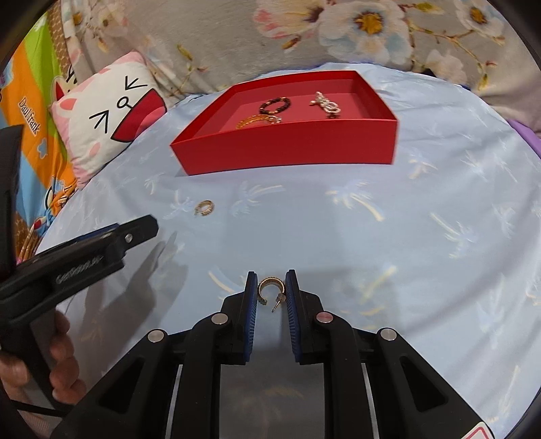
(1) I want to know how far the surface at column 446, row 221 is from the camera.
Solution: Approximately 5.0 inches.
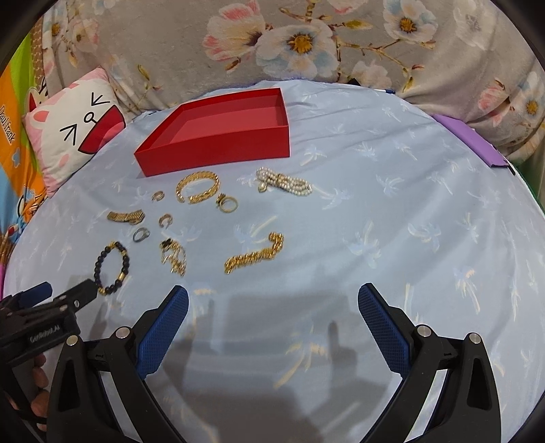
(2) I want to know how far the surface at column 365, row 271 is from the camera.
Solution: Approximately 6.5 inches.
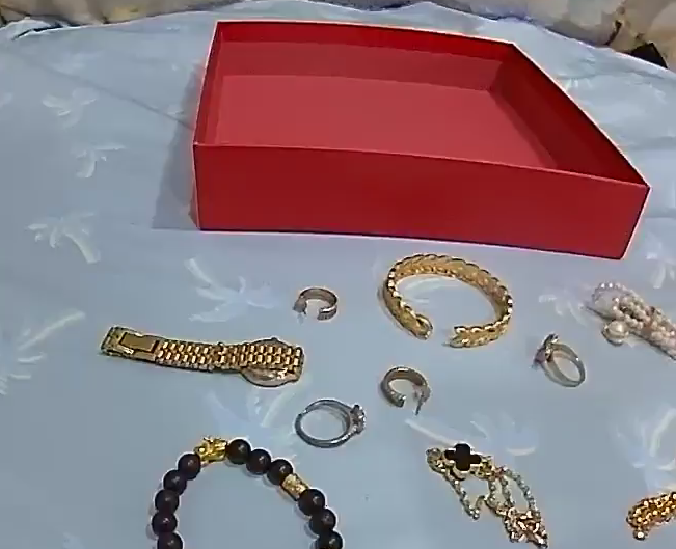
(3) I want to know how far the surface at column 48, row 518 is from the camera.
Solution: Approximately 7.1 inches.
